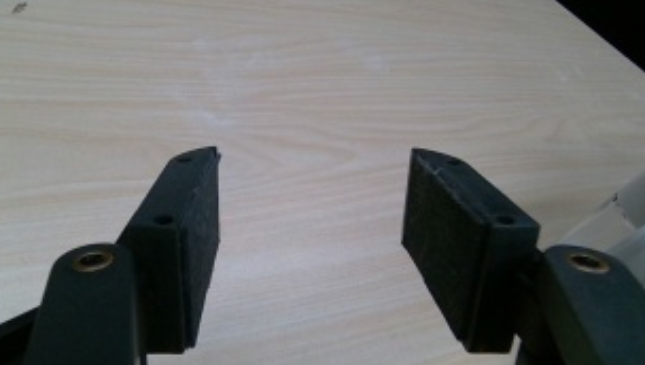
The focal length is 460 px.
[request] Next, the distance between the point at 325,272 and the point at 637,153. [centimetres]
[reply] 36.9 centimetres
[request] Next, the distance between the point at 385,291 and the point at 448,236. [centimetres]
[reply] 15.2 centimetres
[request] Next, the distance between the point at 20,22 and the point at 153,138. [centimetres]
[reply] 12.4 centimetres
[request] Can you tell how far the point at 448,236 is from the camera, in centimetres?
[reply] 9.3 centimetres
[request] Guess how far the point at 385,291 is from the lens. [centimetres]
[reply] 23.9 centimetres
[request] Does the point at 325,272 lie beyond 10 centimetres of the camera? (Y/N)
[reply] Y
